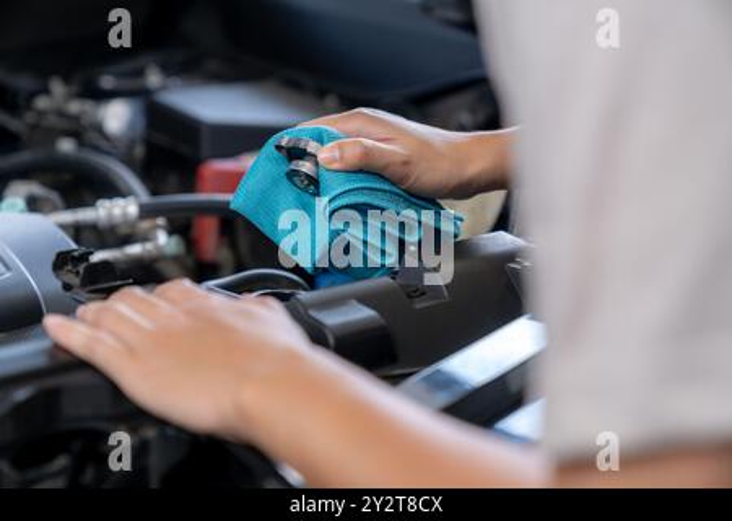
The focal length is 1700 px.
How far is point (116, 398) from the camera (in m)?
1.040
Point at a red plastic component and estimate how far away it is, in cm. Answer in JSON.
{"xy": [215, 184], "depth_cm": 176.2}
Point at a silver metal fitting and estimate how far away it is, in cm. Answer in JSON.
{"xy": [101, 214], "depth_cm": 151.7}
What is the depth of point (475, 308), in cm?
119.7
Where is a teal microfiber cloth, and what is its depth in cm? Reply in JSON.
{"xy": [337, 214], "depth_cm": 120.0}
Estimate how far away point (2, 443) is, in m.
1.032
